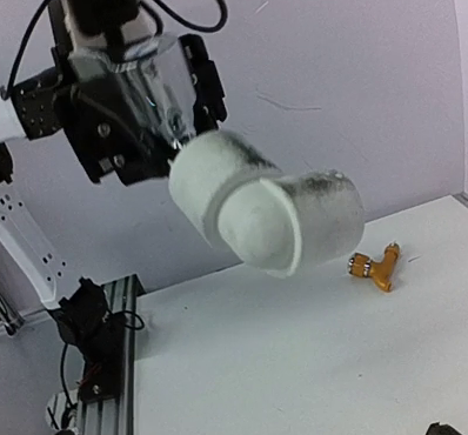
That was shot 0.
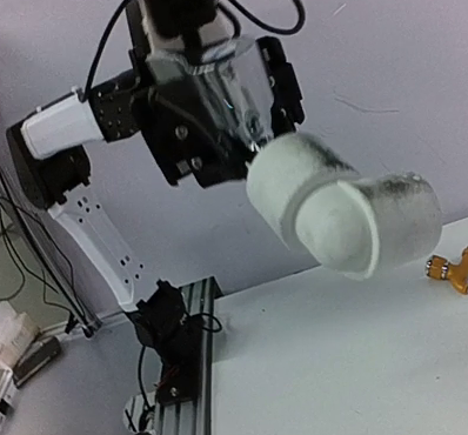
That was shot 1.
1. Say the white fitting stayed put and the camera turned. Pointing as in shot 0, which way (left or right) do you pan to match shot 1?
left
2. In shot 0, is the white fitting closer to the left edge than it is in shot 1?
yes
